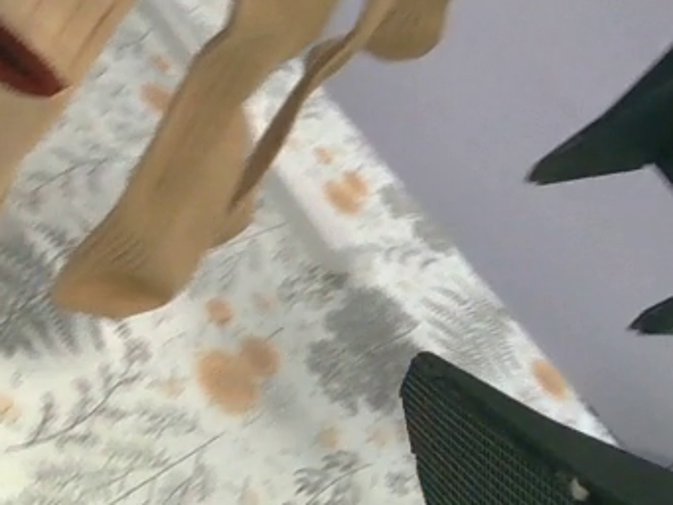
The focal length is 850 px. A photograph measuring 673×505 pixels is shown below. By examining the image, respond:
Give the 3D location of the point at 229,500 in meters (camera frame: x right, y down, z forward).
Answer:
(-0.060, 0.136, 0.462)

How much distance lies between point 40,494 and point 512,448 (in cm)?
33.3

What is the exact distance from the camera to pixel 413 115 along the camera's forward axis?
919mm

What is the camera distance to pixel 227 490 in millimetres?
464

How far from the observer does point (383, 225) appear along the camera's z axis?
77.9cm

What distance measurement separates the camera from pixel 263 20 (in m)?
0.311

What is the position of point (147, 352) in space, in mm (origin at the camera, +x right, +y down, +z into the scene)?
(-113, 59, 491)

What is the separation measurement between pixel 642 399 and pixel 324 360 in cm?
40.0

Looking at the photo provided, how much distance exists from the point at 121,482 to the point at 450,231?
22.25 inches

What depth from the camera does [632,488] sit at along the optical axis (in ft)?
0.308

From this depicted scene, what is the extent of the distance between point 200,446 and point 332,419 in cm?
11.8

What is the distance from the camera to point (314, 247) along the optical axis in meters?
0.683

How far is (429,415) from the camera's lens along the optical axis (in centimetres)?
13.9

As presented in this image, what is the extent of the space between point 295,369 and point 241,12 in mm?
309

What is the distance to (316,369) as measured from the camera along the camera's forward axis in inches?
23.07

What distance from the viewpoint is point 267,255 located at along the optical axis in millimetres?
634

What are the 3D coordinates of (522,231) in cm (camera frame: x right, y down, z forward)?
(17.6, -2.0, 88.8)

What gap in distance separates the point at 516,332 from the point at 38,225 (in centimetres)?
47.0
